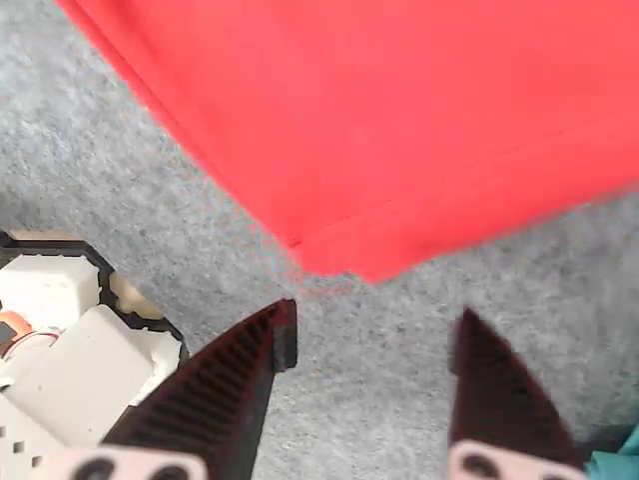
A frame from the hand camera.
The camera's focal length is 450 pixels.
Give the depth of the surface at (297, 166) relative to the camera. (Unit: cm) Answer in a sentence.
The estimated depth of the surface at (297, 166) from the camera is 15.2 cm.
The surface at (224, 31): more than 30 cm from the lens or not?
no
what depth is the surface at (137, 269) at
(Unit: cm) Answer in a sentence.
The camera's distance to the surface at (137, 269) comes out to 21.1 cm.
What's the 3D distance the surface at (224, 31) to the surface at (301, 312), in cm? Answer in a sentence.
The distance separating the surface at (224, 31) and the surface at (301, 312) is roughly 11.3 cm.
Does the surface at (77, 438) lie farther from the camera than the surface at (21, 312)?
no
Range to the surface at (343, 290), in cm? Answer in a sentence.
Looking through the camera, the surface at (343, 290) is about 17.9 cm away.
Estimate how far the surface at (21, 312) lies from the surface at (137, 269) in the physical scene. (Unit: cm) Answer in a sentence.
The actual distance between the surface at (137, 269) and the surface at (21, 312) is close to 8.3 cm.
